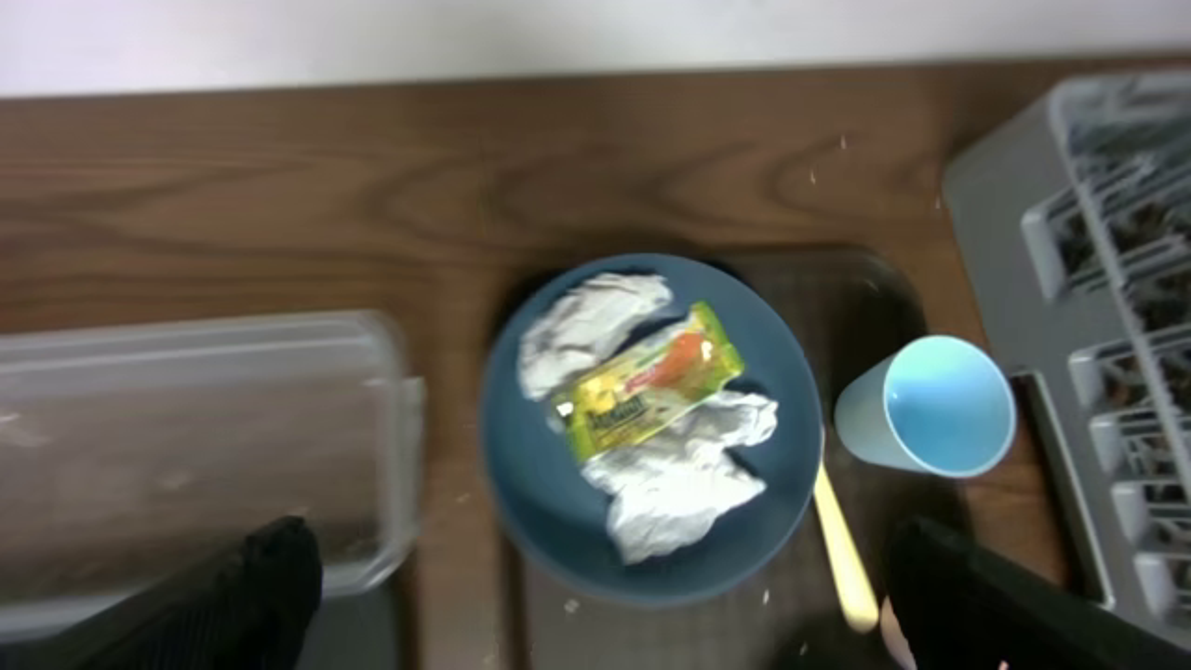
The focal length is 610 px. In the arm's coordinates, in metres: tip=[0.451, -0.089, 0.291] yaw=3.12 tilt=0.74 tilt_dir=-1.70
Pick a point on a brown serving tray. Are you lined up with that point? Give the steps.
Brown serving tray: pixel (842, 296)
Going straight down, the gripper lands at: (551, 518)
Offset right in the picture ≈ 0.205 m
Offset up in the picture ≈ 0.152 m
Picture right, in the arm's axes = (cos(yaw), sin(yaw)) = (cos(3.12), sin(3.12)) = (-1.000, 0.022)
Picture up, in the arm's axes = (-sin(yaw), cos(yaw)) = (-0.022, -1.000)
Move = offset right × picture right + offset up × picture up = 0.205 × (-1.000, 0.022) + 0.152 × (-0.022, -1.000) = (-0.208, -0.147) m
Target = tip + move = (0.451, -0.089) + (-0.208, -0.147) = (0.243, -0.236) m
Distance to move = √((-0.208)² + (-0.147)²) = 0.255 m
Lined up (within 0.02 m)? 0.255 ≥ 0.02, so no
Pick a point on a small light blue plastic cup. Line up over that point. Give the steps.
Small light blue plastic cup: pixel (923, 410)
Going straight down, the gripper lands at: (551, 518)
Offset right in the picture ≈ 0.230 m
Offset up in the picture ≈ 0.065 m
Picture right, in the arm's axes = (cos(yaw), sin(yaw)) = (cos(3.12), sin(3.12)) = (-1.000, 0.022)
Picture up, in the arm's axes = (-sin(yaw), cos(yaw)) = (-0.022, -1.000)
Move = offset right × picture right + offset up × picture up = 0.230 × (-1.000, 0.022) + 0.065 × (-0.022, -1.000) = (-0.231, -0.060) m
Target = tip + move = (0.451, -0.089) + (-0.231, -0.060) = (0.220, -0.149) m
Distance to move = √((-0.231)² + (-0.060)²) = 0.239 m
Already lined up (within 0.02 m)? 0.239 ≥ 0.02, so no
